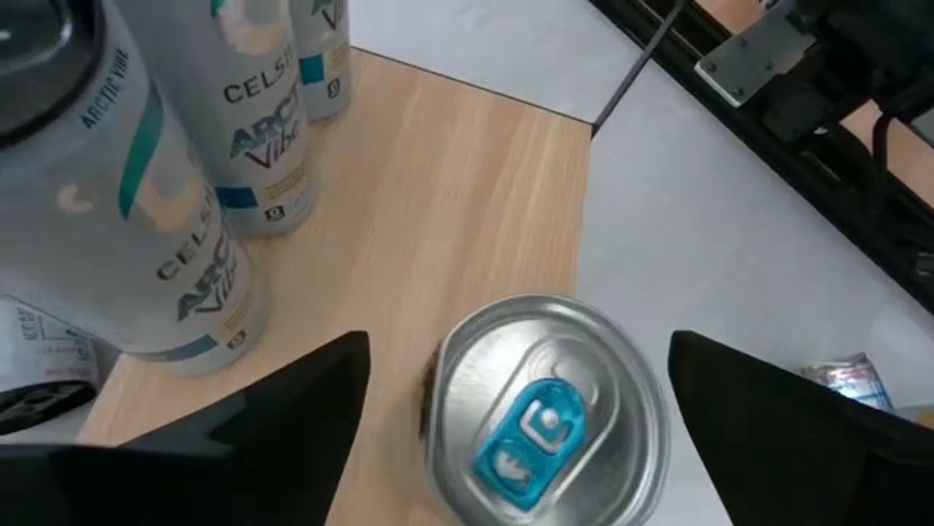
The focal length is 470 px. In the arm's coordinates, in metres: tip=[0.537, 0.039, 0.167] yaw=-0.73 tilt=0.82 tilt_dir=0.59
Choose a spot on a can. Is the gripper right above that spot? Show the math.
Can: pixel (546, 444)
Going straight down, the gripper lands at: (515, 349)
Gap right in the picture ≈ 0.002 m
Gap up in the picture ≈ -0.021 m
Picture right, in the arm's axes = (cos(yaw), sin(yaw)) = (cos(-0.73), sin(-0.73)) = (0.745, -0.667)
Picture up, in the arm's axes = (-sin(yaw), cos(yaw)) = (0.667, 0.745)
Move = gap right × picture right + gap up × picture up = 0.002 × (0.745, -0.667) + (-0.021) × (0.667, 0.745) = (-0.013, -0.017) m
Goal = tip + move = (0.537, 0.039) + (-0.013, -0.017) = (0.524, 0.022) m
Length of the move = √((-0.013)² + (-0.017)²) = 0.021 m
Lined up (within 0.02 m)? 0.021 ≥ 0.02, so no
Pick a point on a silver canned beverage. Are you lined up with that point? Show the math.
Silver canned beverage: pixel (215, 43)
Going straight down, the gripper lands at: (515, 349)
Gap right in the picture ≈ -0.081 m
Gap up in the picture ≈ 0.080 m
Picture right, in the arm's axes = (cos(yaw), sin(yaw)) = (cos(-0.73), sin(-0.73)) = (0.745, -0.667)
Picture up, in the arm's axes = (-sin(yaw), cos(yaw)) = (0.667, 0.745)
Move = gap right × picture right + gap up × picture up = -0.081 × (0.745, -0.667) + 0.080 × (0.667, 0.745) = (-0.007, 0.114) m
Goal = tip + move = (0.537, 0.039) + (-0.007, 0.114) = (0.530, 0.153) m
Length of the move = √((-0.007)² + 0.114²) = 0.114 m
Lined up (within 0.02 m)? 0.114 ≥ 0.02, so no
